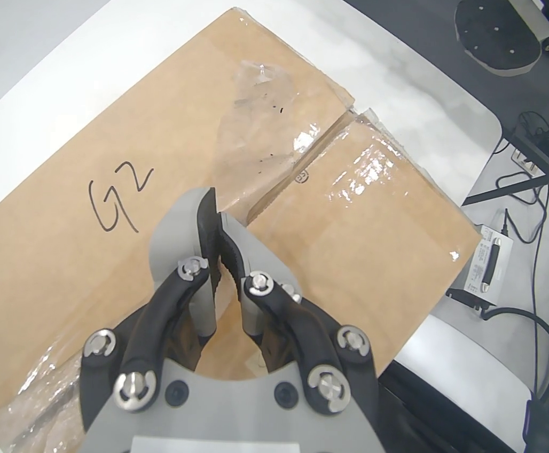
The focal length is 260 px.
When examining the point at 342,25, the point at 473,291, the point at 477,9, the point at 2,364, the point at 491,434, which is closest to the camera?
the point at 2,364

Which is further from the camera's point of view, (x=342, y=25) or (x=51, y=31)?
(x=51, y=31)

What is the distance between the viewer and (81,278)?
135mm

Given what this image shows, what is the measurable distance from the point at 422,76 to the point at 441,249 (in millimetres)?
345

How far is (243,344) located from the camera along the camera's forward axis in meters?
0.148

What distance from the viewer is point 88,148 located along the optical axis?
0.145 metres

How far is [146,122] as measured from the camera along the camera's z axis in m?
0.153

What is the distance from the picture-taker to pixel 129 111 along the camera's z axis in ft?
0.501

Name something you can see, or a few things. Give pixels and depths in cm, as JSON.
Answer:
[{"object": "white adapter", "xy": [487, 257], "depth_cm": 95.1}]

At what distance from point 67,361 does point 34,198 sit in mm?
101

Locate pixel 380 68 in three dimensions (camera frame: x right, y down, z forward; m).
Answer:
(0.158, -0.234, 0.387)

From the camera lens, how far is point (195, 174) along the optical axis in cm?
15.4

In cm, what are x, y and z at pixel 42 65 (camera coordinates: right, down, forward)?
(-33.7, -23.6, 30.0)

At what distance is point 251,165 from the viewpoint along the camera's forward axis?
6.32 inches

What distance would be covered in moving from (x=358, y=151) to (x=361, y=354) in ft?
0.438

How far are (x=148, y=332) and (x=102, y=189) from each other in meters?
0.117

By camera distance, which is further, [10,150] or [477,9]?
[10,150]

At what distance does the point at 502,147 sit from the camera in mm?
1099
